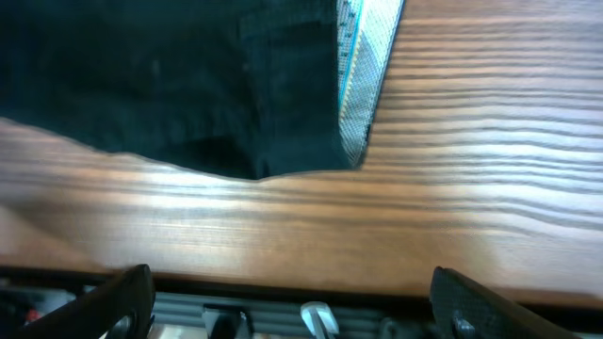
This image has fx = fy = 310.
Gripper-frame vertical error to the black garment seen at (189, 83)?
Up by 0.041 m

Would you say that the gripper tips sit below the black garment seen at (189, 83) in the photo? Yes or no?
Yes

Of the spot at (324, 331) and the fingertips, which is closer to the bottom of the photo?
The spot at (324, 331)

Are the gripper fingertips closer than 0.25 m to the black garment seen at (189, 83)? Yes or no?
Yes

